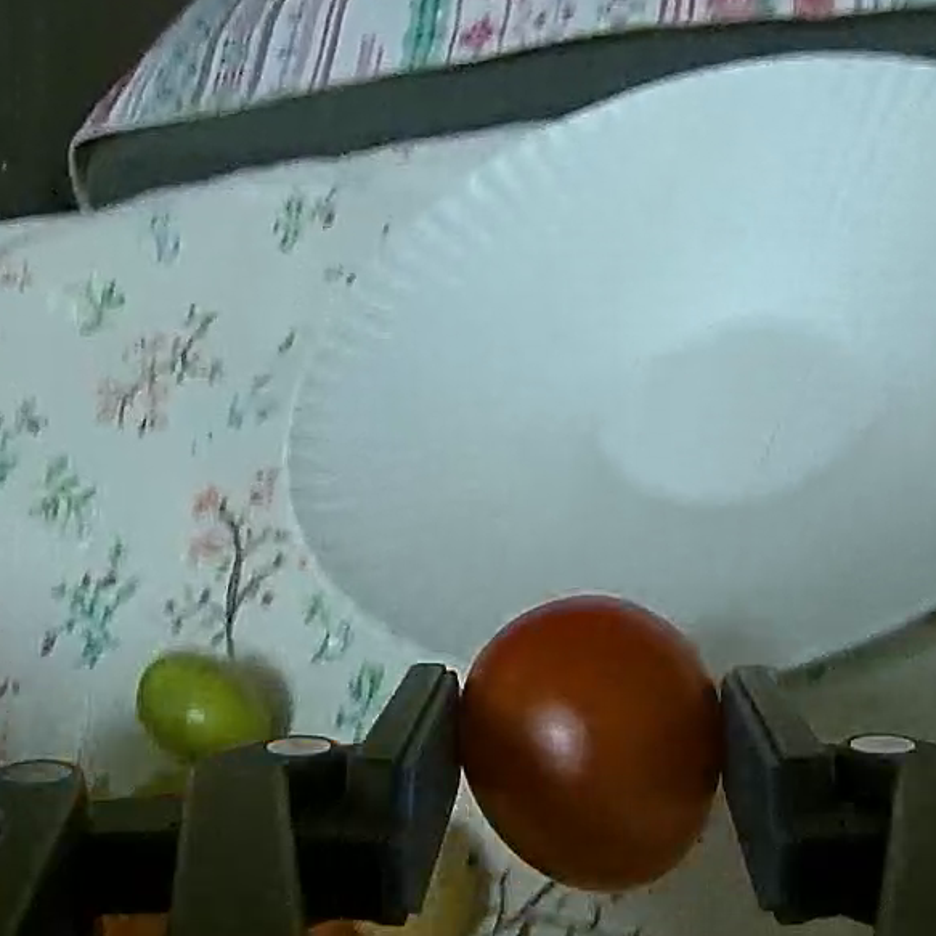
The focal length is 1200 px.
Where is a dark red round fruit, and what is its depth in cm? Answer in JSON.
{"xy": [591, 742], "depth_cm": 13.0}
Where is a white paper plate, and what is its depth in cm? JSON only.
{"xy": [728, 357], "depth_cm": 31.8}
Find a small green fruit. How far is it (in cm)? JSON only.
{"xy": [201, 705], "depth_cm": 26.6}
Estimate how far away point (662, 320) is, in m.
0.331
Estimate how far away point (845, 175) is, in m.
0.324
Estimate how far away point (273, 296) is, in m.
0.413
